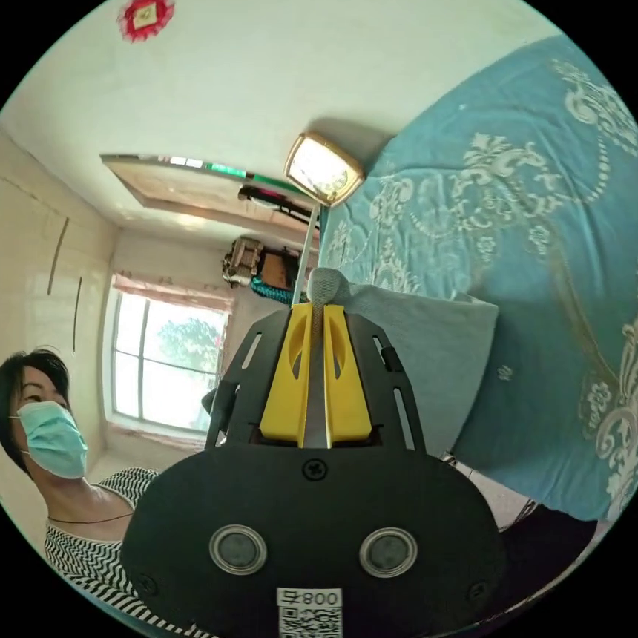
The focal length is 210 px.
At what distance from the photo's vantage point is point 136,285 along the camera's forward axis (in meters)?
2.953

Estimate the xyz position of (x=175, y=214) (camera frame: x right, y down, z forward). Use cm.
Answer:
(-190.4, -137.2, 214.1)

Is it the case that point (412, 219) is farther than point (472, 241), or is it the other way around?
point (412, 219)

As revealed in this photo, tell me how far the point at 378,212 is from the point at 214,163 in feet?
4.285

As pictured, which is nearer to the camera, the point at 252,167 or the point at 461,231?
the point at 461,231

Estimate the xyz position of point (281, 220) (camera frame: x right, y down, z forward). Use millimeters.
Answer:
(-441, -1154, 2258)

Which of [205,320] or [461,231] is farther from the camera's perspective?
[205,320]

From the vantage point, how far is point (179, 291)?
126.78 inches

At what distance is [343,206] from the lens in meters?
1.177

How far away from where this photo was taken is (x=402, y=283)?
2.075 ft

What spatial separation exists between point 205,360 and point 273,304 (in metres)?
1.755

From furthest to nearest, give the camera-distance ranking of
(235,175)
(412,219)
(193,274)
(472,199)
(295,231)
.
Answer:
1. (193,274)
2. (295,231)
3. (235,175)
4. (412,219)
5. (472,199)

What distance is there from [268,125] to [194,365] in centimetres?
407.2

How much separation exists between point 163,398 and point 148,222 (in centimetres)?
343.1

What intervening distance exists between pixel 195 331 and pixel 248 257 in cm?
193.8

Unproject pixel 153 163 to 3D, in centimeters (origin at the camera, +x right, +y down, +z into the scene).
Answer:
(-134.1, -123.8, 104.7)

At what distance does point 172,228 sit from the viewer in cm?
271.5

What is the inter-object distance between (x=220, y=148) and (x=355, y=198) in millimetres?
967

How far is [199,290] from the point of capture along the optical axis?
3.322 meters

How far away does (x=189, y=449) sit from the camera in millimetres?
3316

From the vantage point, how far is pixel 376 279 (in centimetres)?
77.0

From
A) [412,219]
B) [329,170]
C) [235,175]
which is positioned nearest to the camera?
[412,219]

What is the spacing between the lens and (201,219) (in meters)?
2.274
